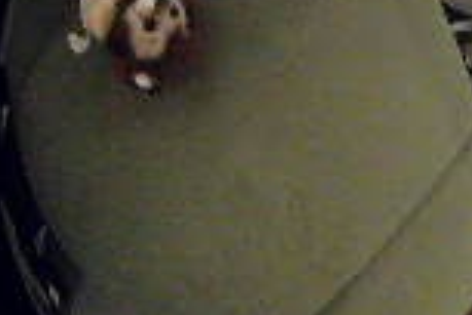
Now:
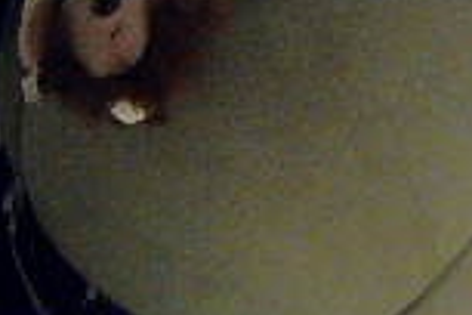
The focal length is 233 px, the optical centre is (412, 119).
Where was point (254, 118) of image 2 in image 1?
[203, 112]
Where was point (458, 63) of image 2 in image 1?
[345, 102]
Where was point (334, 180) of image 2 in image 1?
[244, 167]
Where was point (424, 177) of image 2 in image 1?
[314, 184]
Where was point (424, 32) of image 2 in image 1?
[319, 78]
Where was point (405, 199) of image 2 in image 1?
[298, 199]
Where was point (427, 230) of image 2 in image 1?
[320, 235]
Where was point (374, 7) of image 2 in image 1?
[286, 58]
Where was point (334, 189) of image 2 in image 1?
[243, 174]
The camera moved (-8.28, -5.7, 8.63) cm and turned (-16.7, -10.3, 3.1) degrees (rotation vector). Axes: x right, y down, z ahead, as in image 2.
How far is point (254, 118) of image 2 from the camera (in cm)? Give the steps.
Match in image 1: (203, 112)
Lens distortion: too large to triangulate
Estimated depth: about 13.4 cm
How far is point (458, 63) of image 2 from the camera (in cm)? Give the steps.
Match in image 1: (345, 102)
Lens distortion: small
Corrected for the turn = (345, 102) rotated by (16.7, 10.3, -3.1) degrees = (383, 35)
Shift in x = 383 - 458 = -75 px
Pixels from centre = 383 - 412 = -29 px
Depth = (focal length * move right - pixels from centre * move ahead) / shift = (233 * (-8.28) - (-29) * 8.63) / (-75) = (-1929.24 - (-250.27)) / (-75) = -1678.97 / (-75) = 22.4 cm
